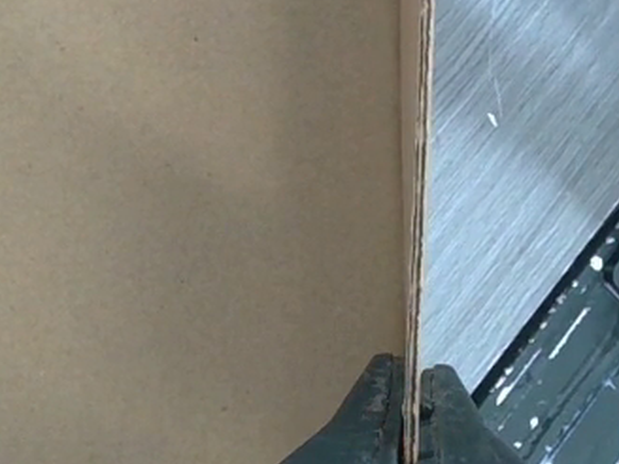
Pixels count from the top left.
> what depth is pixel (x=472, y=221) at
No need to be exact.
The depth is 0.45 m.
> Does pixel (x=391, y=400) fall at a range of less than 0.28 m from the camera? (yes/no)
Yes.
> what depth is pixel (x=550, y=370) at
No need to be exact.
Depth: 0.47 m.
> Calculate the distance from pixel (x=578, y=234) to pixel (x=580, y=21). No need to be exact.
0.12 m or so.
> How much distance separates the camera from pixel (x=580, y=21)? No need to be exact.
I'd estimate 0.45 m.
